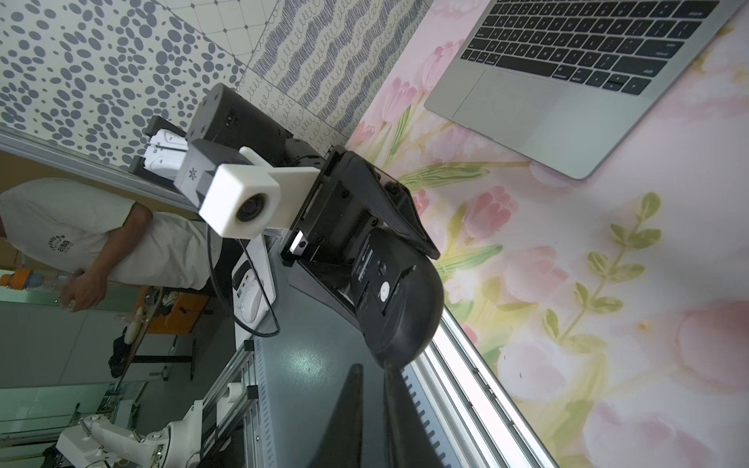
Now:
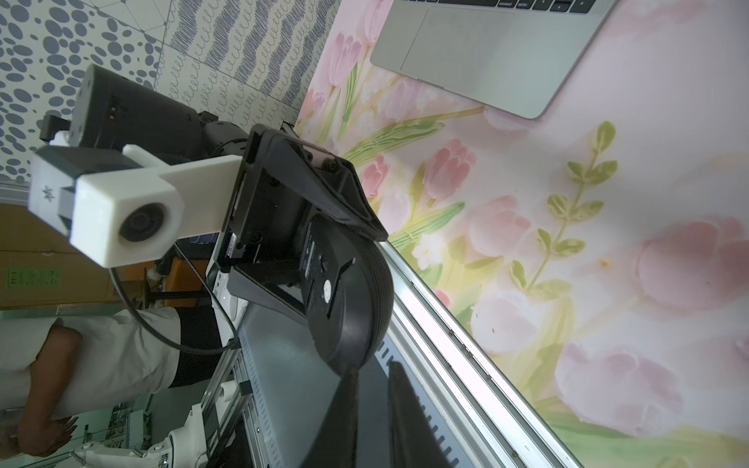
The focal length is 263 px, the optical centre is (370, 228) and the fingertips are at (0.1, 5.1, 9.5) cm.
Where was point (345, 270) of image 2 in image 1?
[406, 275]
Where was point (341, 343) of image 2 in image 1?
[396, 338]
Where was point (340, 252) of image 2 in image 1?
[402, 258]
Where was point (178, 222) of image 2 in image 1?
[272, 212]
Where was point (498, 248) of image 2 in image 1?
[533, 294]
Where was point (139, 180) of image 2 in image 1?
[257, 174]
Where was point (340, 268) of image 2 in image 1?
[401, 272]
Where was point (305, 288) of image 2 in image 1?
[358, 289]
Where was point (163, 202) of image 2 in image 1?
[268, 194]
